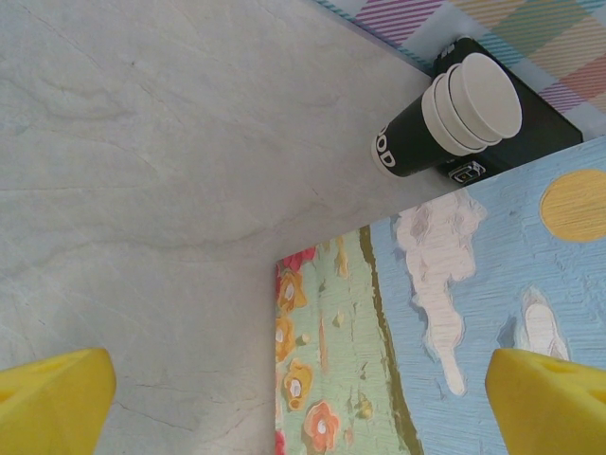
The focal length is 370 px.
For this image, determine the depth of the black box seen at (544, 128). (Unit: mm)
Somewhere near 560 mm.

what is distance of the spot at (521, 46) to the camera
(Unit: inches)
It's about 21.7 in away.

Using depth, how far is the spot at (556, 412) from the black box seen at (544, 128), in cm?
Looks like 61.7 cm.

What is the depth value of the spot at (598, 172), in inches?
It's about 5.7 in away.

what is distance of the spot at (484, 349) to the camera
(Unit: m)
Depth: 0.169 m.

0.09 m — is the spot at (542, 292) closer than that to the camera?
no

